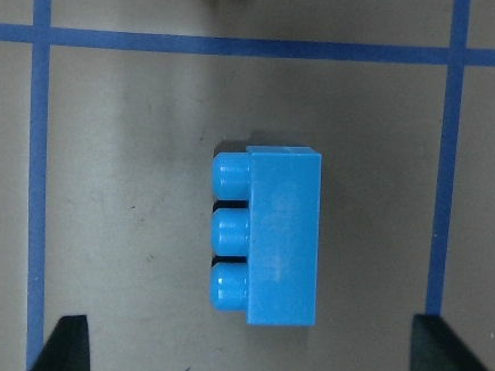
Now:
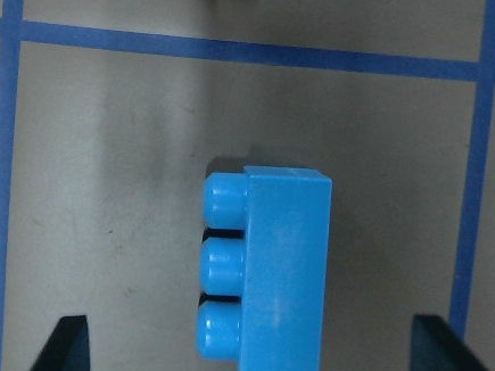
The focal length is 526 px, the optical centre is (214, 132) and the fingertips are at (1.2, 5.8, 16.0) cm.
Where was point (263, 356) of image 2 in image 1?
[267, 306]
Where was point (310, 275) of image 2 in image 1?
[305, 236]
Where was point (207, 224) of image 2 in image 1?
[216, 197]
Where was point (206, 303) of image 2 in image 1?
[218, 264]
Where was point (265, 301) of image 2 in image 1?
[268, 259]
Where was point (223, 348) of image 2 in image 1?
[233, 301]
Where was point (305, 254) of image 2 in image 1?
[300, 218]
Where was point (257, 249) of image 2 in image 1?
[259, 216]
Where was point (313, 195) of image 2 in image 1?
[306, 168]
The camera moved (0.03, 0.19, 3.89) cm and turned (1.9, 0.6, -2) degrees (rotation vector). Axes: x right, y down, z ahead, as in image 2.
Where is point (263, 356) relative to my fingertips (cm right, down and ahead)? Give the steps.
Same point in image 1: (267, 306)
Lens distortion: small
Corrected for the turn = (267, 306) rotated by (-1.9, -0.6, 2) degrees = (256, 327)
Shift in y = 327 − 356 = -29 px
Pixels from centre = 327 − 132 = 195 px
Depth = (focal length × move down − pixels from centre × move ahead) / shift = (526 × 0.19 − 195 × 3.89) / (-29) = (99.94 − 758.55) / (-29) = -658.61 / (-29) = 22.7 cm
Right of the camera = (x − centre x) × depth / focal length = (263 − 214) × 22.7 / 526 = 2.1 cm
Down from the camera = (y − centre y) × depth / focal length = (356 − 132) × 22.7 / 526 = 9.7 cm
From the fingertips = (right, down, depth) − fingertips = (2.1, 9.7, 22.7) − (1.2, 5.8, 16.0) = (0.9, 3.9, 6.7) cm
If I closed now, would that point be between the fingertips? no
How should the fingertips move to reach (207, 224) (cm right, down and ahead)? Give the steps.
Same point in image 1: (216, 197)
Lens distortion: small
Corrected for the turn = (216, 197) rotated by (-1.9, -0.6, 2) degrees = (208, 215)
Shift in y = 215 − 224 = -9 px, too small to triangulate
Estimated depth ≈ 25.8 cm
Right of the camera = (x − centre x) × depth / focal length = (207 − 214) × 25.8 / 526 = -0.3 cm
Down from the camera = (y − centre y) × depth / focal length = (224 − 132) × 25.8 / 526 = 4.5 cm
From the fingertips = (right, down, depth) − fingertips = (-0.3, 4.5, 25.8) − (1.2, 5.8, 16.0) = (-1.5, -1.3, 9.8) cm
If I closed now, would that point be between the fingertips? no
